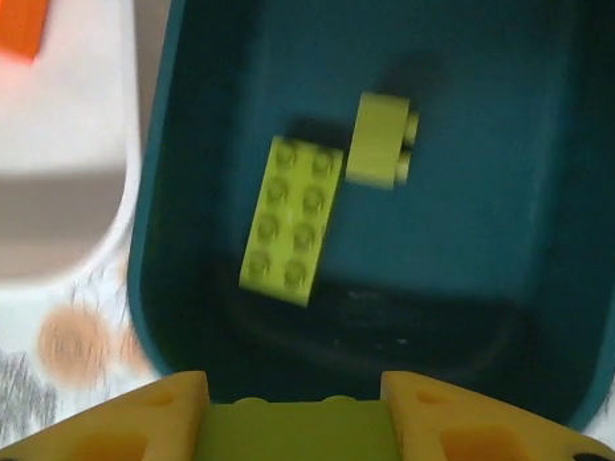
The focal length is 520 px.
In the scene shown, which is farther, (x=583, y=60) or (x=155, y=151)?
(x=583, y=60)

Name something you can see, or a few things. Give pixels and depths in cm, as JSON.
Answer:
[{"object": "lime green studded brick", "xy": [296, 453], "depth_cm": 7.7}]

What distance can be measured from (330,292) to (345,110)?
83 millimetres

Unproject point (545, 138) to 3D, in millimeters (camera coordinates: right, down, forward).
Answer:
(101, -39, 220)

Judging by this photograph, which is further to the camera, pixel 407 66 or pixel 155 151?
pixel 407 66

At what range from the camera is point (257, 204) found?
0.729ft

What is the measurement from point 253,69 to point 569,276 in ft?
0.52

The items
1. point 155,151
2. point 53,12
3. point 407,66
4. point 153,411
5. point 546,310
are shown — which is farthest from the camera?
point 53,12

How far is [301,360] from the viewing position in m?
0.23

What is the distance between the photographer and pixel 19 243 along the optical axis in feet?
0.86

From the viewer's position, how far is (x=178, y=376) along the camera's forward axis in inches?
3.51

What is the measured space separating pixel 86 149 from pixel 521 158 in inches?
8.12

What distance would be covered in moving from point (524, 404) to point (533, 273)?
5.6cm

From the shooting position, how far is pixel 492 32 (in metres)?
0.22

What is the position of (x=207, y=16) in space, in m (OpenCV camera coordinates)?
(-0.039, -0.084, 0.196)

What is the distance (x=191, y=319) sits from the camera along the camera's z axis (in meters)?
0.21

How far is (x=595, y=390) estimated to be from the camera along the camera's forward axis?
0.536 feet

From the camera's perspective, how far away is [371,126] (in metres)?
0.20
